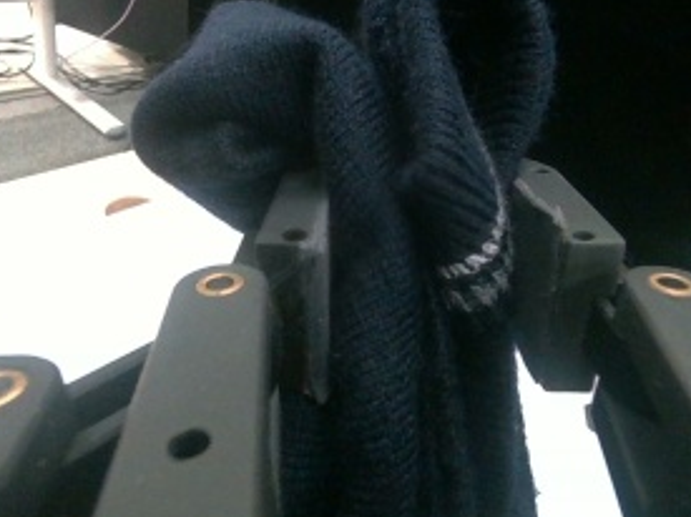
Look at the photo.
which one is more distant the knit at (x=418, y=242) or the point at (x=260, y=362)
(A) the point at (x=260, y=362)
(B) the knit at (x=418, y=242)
B

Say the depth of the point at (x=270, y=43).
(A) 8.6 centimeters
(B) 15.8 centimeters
A

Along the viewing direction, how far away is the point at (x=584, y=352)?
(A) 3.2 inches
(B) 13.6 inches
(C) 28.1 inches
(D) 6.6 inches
A

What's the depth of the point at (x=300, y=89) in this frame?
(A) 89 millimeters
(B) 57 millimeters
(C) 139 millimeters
A

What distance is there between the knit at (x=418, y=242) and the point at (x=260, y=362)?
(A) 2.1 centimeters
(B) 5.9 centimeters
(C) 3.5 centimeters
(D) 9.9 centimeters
C

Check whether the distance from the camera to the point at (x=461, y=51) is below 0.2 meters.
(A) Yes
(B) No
A

